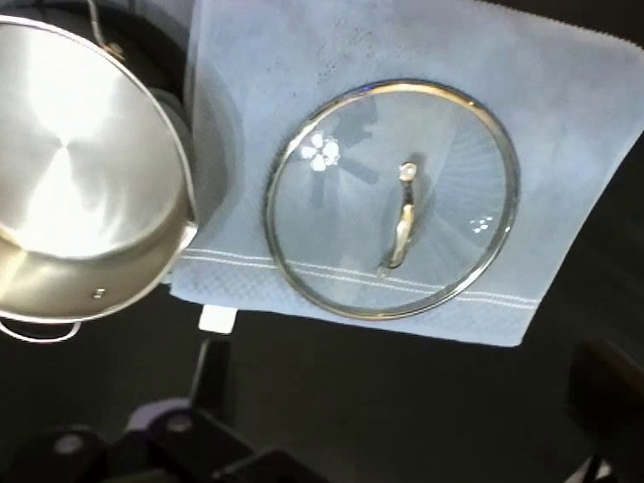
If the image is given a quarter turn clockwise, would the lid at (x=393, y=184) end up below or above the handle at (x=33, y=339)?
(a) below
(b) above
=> (a) below
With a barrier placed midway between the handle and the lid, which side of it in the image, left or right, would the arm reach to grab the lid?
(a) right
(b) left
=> (a) right
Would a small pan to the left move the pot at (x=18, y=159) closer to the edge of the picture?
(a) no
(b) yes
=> (a) no
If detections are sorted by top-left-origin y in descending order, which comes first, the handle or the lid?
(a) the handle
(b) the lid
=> (a) the handle
